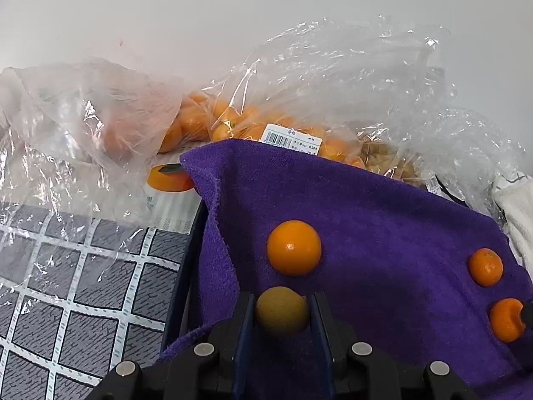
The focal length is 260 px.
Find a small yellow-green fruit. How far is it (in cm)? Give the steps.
Pixel: (281, 311)
Edge pixels: (280, 286), (285, 335)
Apparent size = √((285 − 280)² + (335 − 286)²) = 49 px
True size ≈ 2.2 cm
Depth = focal length × true size / apparent size = 260 × 2.2 / 49 = 11.7 cm
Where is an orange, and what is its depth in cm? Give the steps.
Pixel: (294, 247)
Edge pixels: (293, 220), (293, 276)
Apparent size = 276 − 220 = 56 px
True size ≈ 3.4 cm
Depth = focal length × true size / apparent size = 260 × 3.4 / 56 = 15.8 cm
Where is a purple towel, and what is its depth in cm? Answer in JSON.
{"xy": [392, 236], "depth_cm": 22.2}
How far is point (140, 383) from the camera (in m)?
0.061
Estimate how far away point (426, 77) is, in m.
0.269
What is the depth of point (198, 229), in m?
0.136
